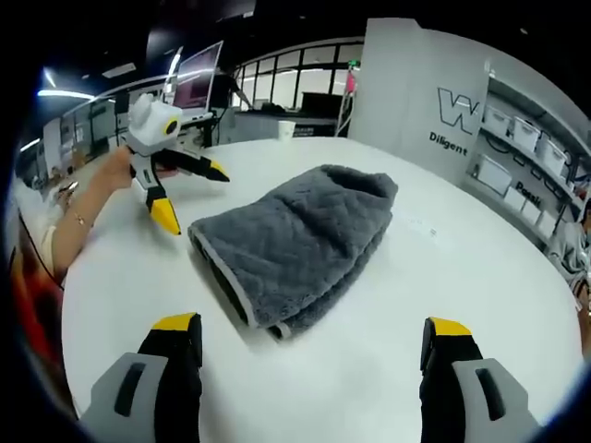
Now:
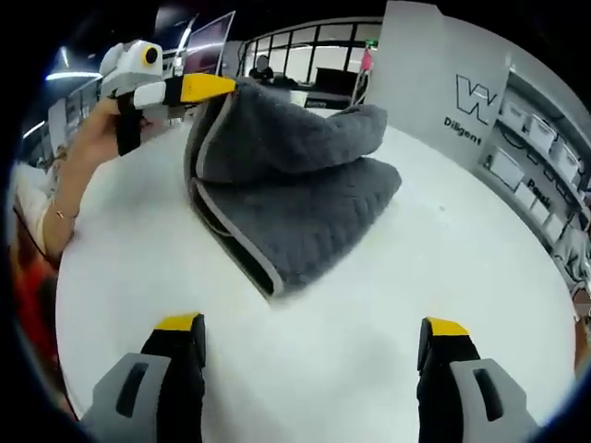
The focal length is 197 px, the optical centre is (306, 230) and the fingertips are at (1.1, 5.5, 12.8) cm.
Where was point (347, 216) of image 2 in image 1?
[343, 259]
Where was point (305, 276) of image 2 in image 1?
[308, 316]
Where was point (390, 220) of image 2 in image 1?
[384, 252]
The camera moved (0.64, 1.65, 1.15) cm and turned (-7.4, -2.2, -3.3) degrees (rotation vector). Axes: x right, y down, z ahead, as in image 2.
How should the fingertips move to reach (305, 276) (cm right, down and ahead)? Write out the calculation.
Match in image 1: (308, 316)
Lens distortion: too large to triangulate
Depth by eye ≈ 14.7 cm
Right of the camera = (x - centre x) · depth / focal length = (305 - 306) · 14.7 / 197 = -0.1 cm
Down from the camera = (y - centre y) · depth / focal length = (276 - 230) · 14.7 / 197 = 3.4 cm
From the fingertips = (right, down, depth) - fingertips = (-0.1, 3.4, 14.7) - (1.1, 5.5, 12.8) = (-1.2, -2.1, 1.9) cm
Between the fingers? no
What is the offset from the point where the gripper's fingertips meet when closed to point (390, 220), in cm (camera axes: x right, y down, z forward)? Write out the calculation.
Match in image 1: (384, 252)
Lens distortion: too large to triangulate
Depth by eye ≈ 24.2 cm
Right of the camera ≈ 11.1 cm
Down from the camera ≈ -1.4 cm
From the fingertips = (right, down, depth) - fingertips = (11.1, -1.4, 24.2) - (1.1, 5.5, 12.8) = (10.0, -6.9, 11.4) cm
Between the fingers? no
